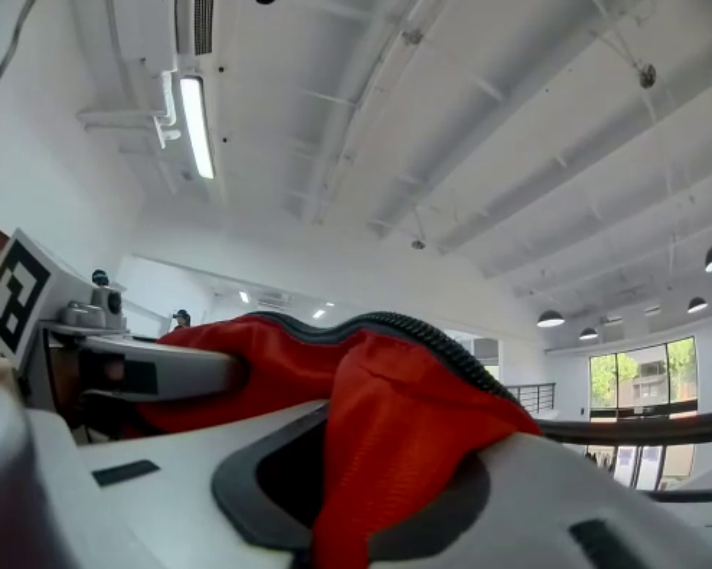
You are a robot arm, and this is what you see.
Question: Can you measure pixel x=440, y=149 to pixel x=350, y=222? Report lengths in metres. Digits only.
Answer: 2.00

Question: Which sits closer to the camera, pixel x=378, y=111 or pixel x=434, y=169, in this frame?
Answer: pixel x=378, y=111

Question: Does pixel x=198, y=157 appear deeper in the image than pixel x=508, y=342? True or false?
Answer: false

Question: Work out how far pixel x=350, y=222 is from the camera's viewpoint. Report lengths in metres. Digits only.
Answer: 3.93

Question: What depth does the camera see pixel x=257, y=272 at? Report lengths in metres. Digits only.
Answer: 3.42

